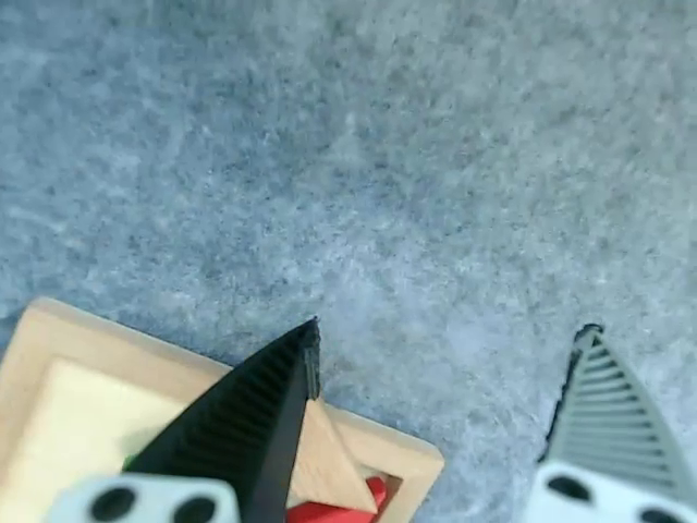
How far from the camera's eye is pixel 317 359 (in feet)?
0.402

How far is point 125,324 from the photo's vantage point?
0.430 ft

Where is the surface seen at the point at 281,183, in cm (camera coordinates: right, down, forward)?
(-1.7, -2.0, 12.8)

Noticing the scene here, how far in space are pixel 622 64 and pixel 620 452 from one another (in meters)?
0.105

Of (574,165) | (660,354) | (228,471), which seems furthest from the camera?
(660,354)

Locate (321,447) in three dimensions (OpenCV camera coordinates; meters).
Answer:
(-0.007, 0.053, 0.140)

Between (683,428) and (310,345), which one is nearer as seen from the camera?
(310,345)

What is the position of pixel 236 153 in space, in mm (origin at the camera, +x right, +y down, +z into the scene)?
(-28, -27, 124)

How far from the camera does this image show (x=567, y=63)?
13.2cm

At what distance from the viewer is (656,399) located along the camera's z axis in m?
0.165

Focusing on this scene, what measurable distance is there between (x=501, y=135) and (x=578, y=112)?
23 mm

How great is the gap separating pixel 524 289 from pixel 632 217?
0.125 feet

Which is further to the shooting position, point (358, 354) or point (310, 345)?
point (358, 354)

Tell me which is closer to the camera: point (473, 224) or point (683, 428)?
point (473, 224)

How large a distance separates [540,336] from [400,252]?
0.053 meters

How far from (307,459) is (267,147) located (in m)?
0.087

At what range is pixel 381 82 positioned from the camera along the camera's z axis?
0.125 meters

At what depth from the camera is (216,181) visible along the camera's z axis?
125 millimetres

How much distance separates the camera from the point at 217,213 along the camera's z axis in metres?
0.127

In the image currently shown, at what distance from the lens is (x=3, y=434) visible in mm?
124

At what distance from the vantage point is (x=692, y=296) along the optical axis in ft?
0.512

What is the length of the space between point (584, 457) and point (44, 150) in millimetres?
130

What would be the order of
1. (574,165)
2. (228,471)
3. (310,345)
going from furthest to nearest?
(574,165)
(310,345)
(228,471)
